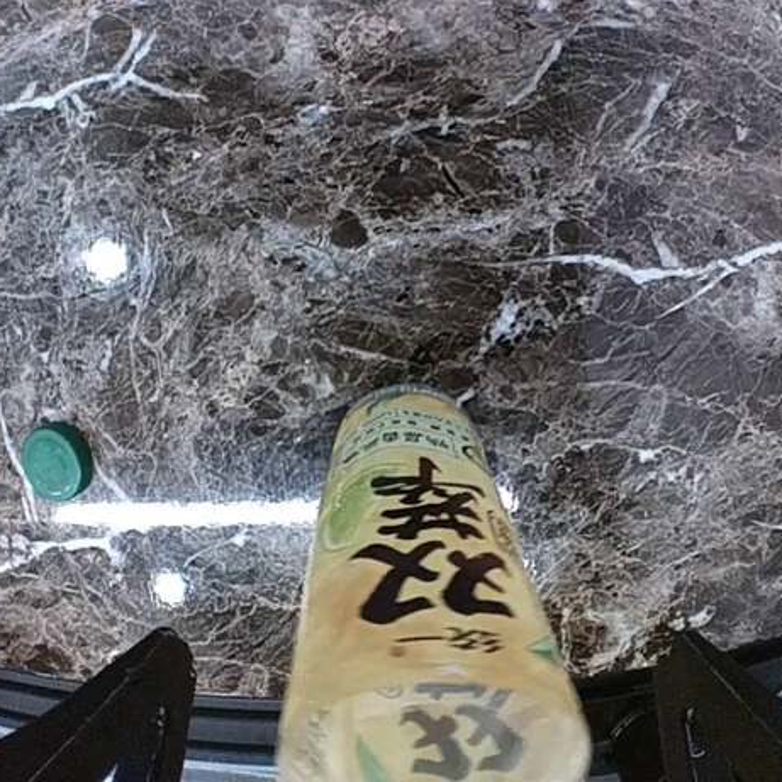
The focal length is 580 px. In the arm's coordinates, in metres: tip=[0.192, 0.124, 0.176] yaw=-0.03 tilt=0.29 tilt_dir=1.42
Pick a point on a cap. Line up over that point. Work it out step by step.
Cap: pixel (58, 460)
Going straight down, the gripper lands at: (427, 671)
Error right in the image ≈ -0.176 m
Error up in the image ≈ -0.013 m (measured parallel to the ground, though from here the point appears above the landing spot)
Image right, in the arm's axes = (cos(yaw), sin(yaw)) = (cos(-0.03), sin(-0.03)) = (1.000, -0.030)
Image up, in the arm's axes = (-sin(yaw), cos(yaw)) = (0.030, 1.000)
Move = error right × image right + error up × image up = -0.176 × (1.000, -0.030) + (-0.013) × (0.030, 1.000) = (-0.176, -0.008) m
Target = tip + move = (0.192, 0.124) + (-0.176, -0.008) = (0.016, 0.116) m
Distance to move = √((-0.176)² + (-0.008)²) = 0.176 m
Lined up before the move (within 0.02 m)? 0.176 ≥ 0.02, so no
